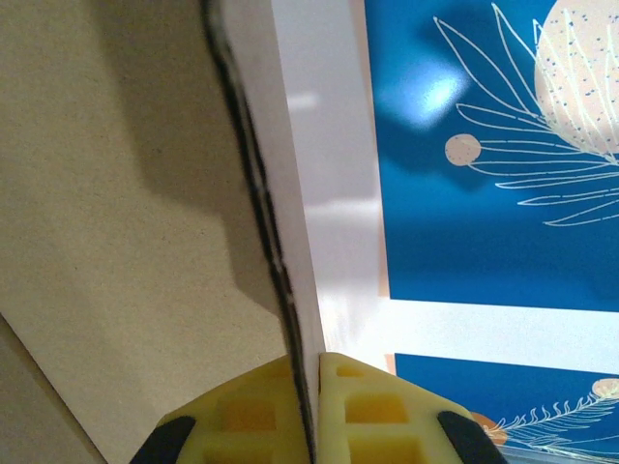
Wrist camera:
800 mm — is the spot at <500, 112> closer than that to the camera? Yes.
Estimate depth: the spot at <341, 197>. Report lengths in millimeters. About 465 mm.
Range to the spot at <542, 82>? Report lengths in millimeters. About 340 mm.
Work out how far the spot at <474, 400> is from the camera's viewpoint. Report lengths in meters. About 0.644 m.
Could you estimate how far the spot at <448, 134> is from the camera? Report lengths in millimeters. About 389 mm.
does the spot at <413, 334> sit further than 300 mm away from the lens Yes.
